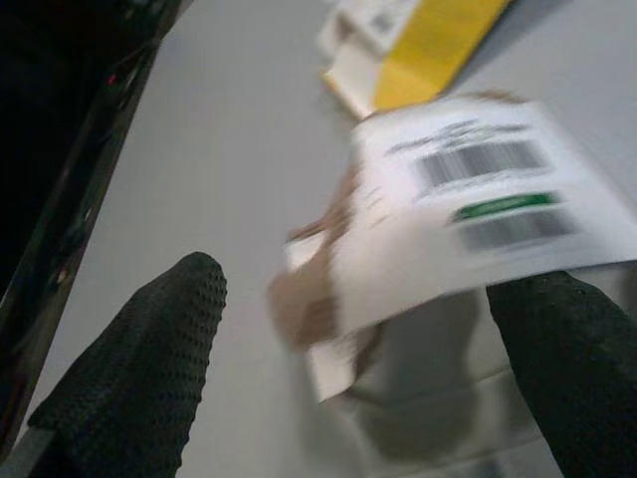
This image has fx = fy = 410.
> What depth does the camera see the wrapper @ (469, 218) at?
9.5 centimeters
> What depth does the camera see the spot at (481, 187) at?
10.2 centimeters
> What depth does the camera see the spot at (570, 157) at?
11.1 centimeters
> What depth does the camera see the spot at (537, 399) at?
7.7 centimeters
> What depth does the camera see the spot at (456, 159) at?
11.2 centimeters
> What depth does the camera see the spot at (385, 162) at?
12.2 centimeters
